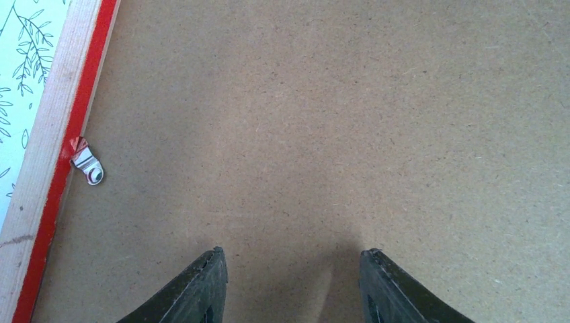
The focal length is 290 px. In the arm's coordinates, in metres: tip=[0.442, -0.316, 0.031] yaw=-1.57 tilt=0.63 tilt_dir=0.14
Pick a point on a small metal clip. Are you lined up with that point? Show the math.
Small metal clip: at (84, 159)
Going straight down, the gripper lands at: (293, 263)
Offset right in the image ~ -0.088 m
Offset up in the image ~ 0.040 m
Image right, in the arm's axes = (cos(yaw), sin(yaw)) = (cos(-1.57), sin(-1.57)) = (0.001, -1.000)
Image up, in the arm's axes = (-sin(yaw), cos(yaw)) = (1.000, 0.001)
Move = offset right * image right + offset up * image up = -0.088 * (0.001, -1.000) + 0.040 * (1.000, 0.001) = (0.040, 0.088) m
Target = tip + move = (0.442, -0.316) + (0.040, 0.088) = (0.482, -0.228) m
Distance to move = sqrt(0.040**2 + 0.088**2) = 0.097 m
Lined up (within 0.02 m)? 0.097 >= 0.02, so no
